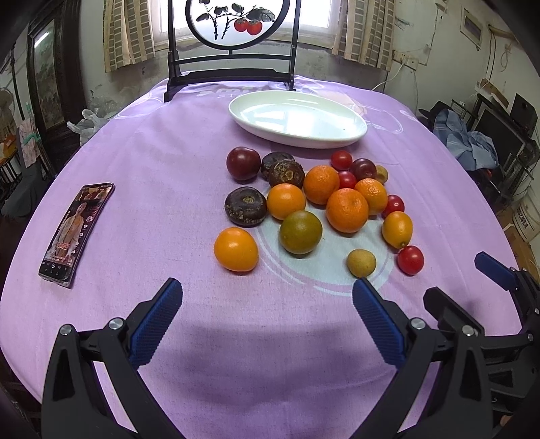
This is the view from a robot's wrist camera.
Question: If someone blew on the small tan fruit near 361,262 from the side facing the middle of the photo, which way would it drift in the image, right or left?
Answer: right

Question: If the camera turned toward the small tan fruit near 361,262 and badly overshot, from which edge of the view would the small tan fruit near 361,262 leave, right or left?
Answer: left

